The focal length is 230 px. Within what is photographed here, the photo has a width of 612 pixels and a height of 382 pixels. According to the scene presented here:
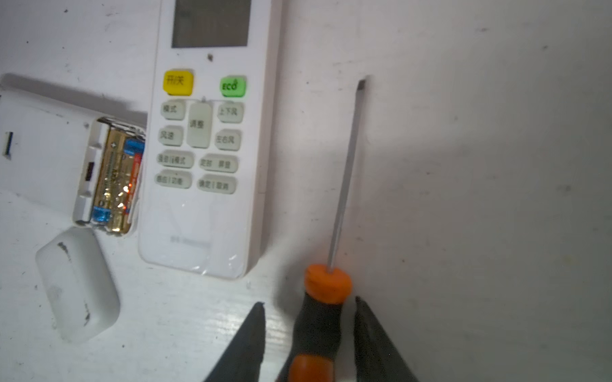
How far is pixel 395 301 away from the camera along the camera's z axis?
0.094m

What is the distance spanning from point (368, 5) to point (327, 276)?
107 mm

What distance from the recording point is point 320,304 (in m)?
0.092

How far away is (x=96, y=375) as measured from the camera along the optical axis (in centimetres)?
12.7

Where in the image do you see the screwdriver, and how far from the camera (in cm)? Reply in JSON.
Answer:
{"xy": [316, 328], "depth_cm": 9.0}

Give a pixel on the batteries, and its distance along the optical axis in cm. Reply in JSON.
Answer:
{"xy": [118, 174], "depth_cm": 11.0}

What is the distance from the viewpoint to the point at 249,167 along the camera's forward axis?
89 mm

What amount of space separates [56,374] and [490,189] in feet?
0.773

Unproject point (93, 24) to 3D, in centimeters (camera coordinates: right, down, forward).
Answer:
(-11.7, -8.6, 12.5)

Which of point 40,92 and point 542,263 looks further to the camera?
point 40,92

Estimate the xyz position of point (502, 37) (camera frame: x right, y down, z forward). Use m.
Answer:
(0.074, -0.054, 0.083)

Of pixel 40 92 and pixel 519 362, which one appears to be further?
pixel 40 92

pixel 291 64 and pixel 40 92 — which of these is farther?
pixel 40 92

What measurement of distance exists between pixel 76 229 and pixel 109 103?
0.066 meters

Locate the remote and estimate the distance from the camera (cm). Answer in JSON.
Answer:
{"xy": [39, 152], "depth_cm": 11.5}

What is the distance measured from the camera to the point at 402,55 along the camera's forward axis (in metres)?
0.090

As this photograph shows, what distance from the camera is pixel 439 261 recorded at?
0.295ft

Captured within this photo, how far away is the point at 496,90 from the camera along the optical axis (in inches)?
3.29

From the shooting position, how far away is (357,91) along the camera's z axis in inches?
3.70
